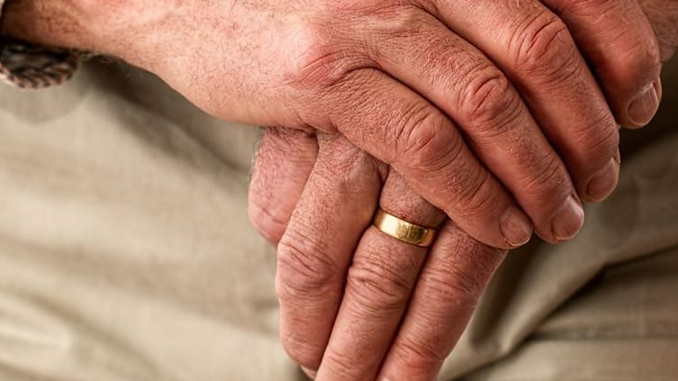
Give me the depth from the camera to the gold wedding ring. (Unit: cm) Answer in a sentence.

I'd say 58.3 cm.

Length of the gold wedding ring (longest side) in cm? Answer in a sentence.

I make the gold wedding ring about 2.2 cm.

